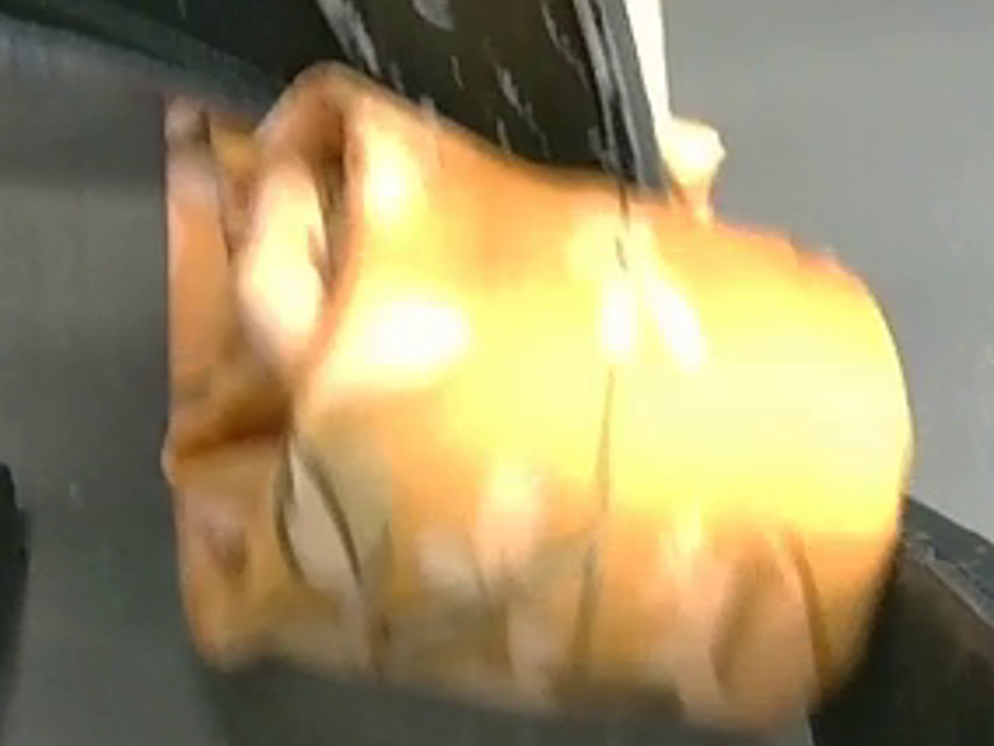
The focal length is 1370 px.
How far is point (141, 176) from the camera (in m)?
0.16
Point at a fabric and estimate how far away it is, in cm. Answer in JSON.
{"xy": [530, 439], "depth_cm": 10.7}
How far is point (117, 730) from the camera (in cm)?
14.5
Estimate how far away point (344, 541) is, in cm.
11.0
